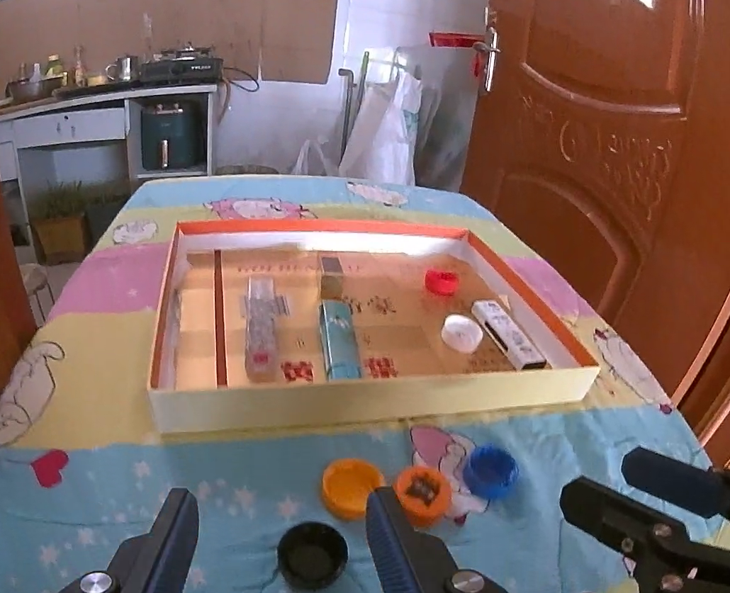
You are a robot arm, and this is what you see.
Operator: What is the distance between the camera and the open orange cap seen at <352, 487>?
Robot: Around 19.6 cm.
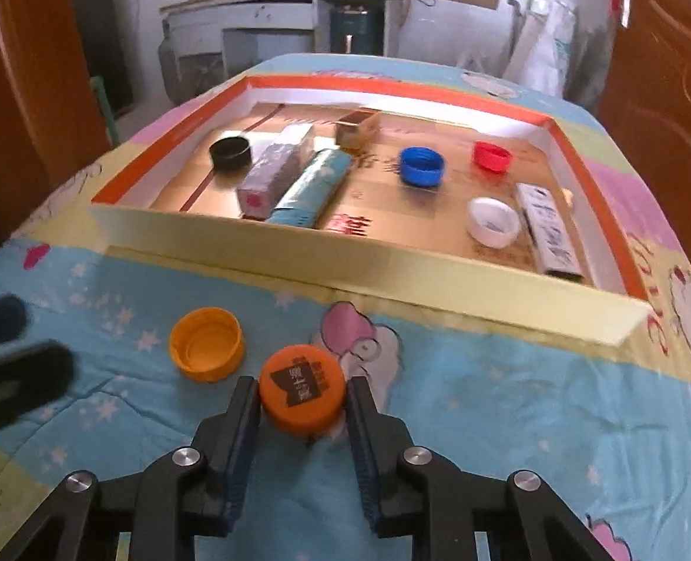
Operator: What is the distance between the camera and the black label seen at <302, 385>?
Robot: Around 11.6 cm.
